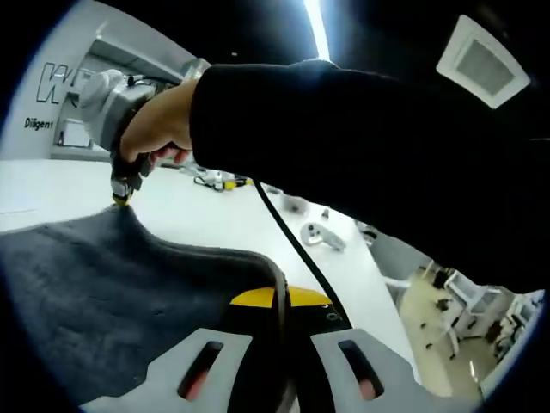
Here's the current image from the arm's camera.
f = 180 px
In this image, the depth of pixel 262,300 is roughly nine centimetres.
Looking through the camera, pixel 217,186 is about seventy-five centimetres away.
The distance separating pixel 161,124 and pixel 262,300 is roughly fifteen centimetres.
Of pixel 192,225 and pixel 219,195, the camera is farther from pixel 219,195.
distance from pixel 217,186 to pixel 128,157 is roughly sixty-two centimetres
In camera coordinates, pixel 128,157 has a depth of thirteen centimetres.
The estimated depth of pixel 161,124 from the camera is eleven centimetres.
